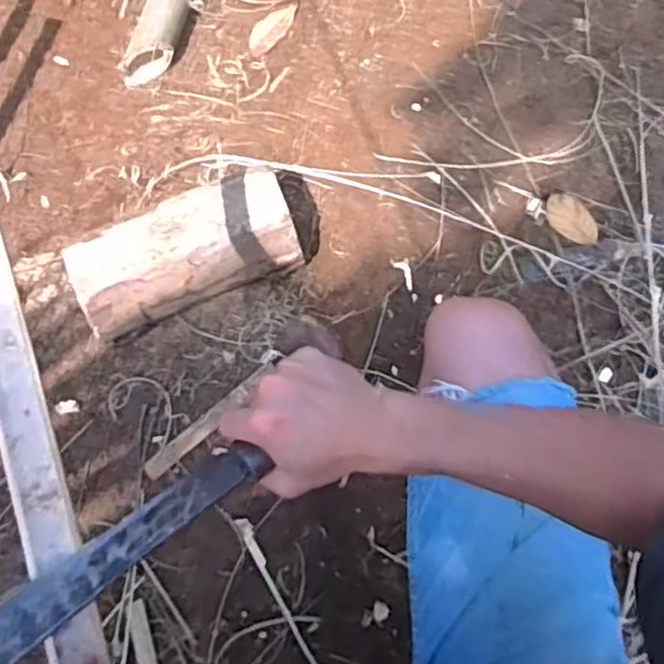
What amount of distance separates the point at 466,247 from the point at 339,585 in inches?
18.12

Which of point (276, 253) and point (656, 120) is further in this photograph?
point (656, 120)

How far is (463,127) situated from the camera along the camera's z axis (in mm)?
999

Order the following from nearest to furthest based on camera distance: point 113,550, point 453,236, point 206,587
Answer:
1. point 113,550
2. point 206,587
3. point 453,236

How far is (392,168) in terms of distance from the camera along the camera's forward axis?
0.99 metres

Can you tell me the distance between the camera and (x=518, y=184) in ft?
3.21

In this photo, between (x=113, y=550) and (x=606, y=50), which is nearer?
(x=113, y=550)

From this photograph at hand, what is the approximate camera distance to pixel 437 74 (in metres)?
1.01

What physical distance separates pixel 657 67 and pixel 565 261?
378mm

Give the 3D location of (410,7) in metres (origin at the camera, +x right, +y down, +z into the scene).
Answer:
(0.130, -0.535, 1.057)

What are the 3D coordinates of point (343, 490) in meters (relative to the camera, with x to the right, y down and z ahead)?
(0.015, 0.188, 0.900)

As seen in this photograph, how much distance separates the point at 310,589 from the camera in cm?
87.1

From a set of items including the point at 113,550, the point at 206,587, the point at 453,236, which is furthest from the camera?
the point at 453,236

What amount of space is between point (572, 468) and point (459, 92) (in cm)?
72.1

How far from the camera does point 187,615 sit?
87.2 centimetres

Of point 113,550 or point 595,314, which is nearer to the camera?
point 113,550

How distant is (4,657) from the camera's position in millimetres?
441

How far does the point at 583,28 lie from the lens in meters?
1.03

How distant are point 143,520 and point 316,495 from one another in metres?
0.43

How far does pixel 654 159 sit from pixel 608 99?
0.371 feet

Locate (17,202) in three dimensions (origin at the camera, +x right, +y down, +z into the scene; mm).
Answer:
(-459, -194, 986)

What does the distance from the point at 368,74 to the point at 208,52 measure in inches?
10.18

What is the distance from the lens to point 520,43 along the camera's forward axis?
102.6 centimetres
